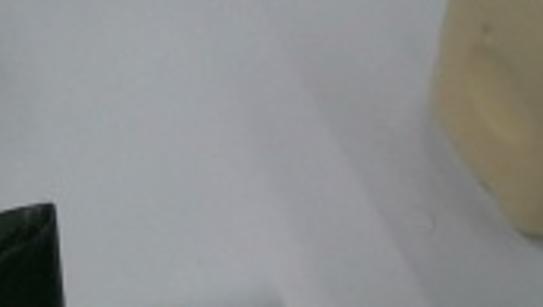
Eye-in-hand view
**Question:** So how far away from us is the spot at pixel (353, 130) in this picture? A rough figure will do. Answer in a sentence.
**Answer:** In this image, the depth of the spot at pixel (353, 130) is roughly 11 inches.

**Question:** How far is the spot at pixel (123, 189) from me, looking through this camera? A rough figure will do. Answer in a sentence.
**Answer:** The camera sees the spot at pixel (123, 189) at a depth of 11 inches.

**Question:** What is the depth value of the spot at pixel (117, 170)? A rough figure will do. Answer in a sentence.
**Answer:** The z-distance from the camera to the spot at pixel (117, 170) is 11 inches.

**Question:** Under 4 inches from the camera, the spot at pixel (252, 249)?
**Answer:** No

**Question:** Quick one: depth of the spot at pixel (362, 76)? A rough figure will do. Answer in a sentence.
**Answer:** Seen from the camera, the spot at pixel (362, 76) lies at a depth of 11 inches.

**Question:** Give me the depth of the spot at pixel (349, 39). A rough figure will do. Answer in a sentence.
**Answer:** Along the camera's viewing axis, the spot at pixel (349, 39) is 11 inches out.

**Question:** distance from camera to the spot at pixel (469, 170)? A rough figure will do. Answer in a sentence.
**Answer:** In camera coordinates, the spot at pixel (469, 170) has a depth of 10 inches.

